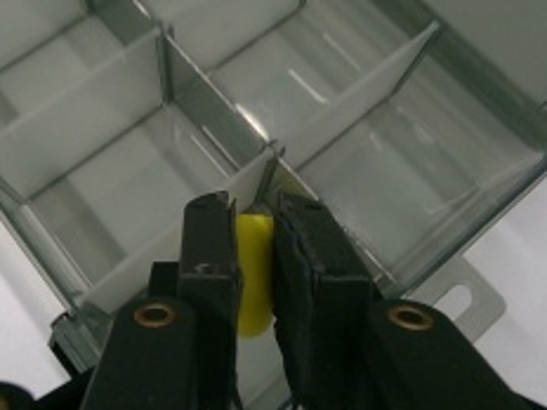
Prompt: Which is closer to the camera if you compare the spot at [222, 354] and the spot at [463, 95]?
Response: spot at [222, 354]

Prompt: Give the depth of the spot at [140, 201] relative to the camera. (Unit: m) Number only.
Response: 0.167

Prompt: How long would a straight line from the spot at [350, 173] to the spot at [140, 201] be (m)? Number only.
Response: 0.072

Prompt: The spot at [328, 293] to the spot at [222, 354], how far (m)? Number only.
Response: 0.017

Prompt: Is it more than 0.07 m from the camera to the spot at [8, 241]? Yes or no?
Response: yes

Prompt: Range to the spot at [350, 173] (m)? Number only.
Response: 0.181

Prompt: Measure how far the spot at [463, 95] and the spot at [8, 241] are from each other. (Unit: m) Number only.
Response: 0.153

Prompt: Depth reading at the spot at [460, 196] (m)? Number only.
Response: 0.183

